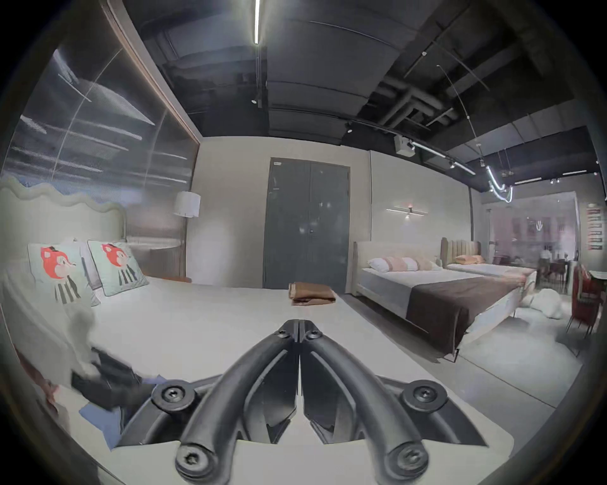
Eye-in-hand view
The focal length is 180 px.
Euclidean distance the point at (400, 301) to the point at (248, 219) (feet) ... 8.1
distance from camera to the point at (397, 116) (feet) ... 8.8
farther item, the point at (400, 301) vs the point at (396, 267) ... point at (396, 267)
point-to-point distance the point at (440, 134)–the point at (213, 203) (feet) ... 16.2
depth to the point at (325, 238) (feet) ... 10.0
